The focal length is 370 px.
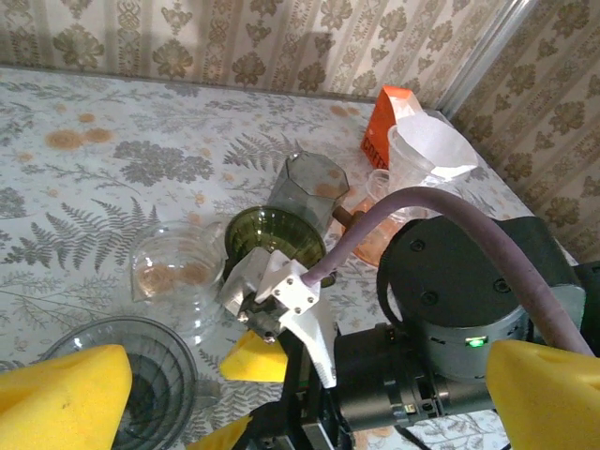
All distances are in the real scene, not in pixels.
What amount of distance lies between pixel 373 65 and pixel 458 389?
0.765 m

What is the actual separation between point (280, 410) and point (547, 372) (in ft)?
0.484

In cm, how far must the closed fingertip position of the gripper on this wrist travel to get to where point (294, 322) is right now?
9.5

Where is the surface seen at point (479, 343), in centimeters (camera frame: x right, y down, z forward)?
(6.9, 4.6, 14.1)

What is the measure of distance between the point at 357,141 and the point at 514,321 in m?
0.612

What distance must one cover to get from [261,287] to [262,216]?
0.686 feet

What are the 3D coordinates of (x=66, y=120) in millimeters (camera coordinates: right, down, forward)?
(-322, -143, 491)

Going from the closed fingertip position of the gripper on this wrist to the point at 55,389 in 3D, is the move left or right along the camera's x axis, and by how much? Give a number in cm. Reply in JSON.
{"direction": "left", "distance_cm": 4.8}

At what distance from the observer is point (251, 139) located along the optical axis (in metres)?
0.603

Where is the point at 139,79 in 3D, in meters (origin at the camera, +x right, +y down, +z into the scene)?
(-0.284, -0.254, 0.628)

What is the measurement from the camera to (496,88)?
877 mm

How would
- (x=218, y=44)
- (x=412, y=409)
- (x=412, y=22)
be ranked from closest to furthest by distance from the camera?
(x=412, y=409), (x=218, y=44), (x=412, y=22)

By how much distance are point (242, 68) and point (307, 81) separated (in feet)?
0.481

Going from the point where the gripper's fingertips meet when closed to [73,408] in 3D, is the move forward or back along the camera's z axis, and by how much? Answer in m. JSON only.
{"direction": "back", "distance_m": 0.022}

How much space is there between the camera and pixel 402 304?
0.486ft

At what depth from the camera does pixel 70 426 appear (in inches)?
2.81

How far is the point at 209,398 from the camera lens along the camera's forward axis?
331 mm

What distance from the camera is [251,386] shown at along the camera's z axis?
351 mm

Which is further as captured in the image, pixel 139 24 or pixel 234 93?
pixel 234 93

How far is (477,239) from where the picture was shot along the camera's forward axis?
0.106 meters

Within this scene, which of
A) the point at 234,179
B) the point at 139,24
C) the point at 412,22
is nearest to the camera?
the point at 234,179

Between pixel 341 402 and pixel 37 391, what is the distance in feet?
0.556

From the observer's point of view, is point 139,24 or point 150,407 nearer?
point 150,407

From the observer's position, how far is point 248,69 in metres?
0.706

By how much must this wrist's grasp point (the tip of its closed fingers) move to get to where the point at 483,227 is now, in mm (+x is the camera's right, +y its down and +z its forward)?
(50, -34, 11)

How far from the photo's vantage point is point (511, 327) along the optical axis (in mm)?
138

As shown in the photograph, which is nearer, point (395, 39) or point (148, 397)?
point (148, 397)
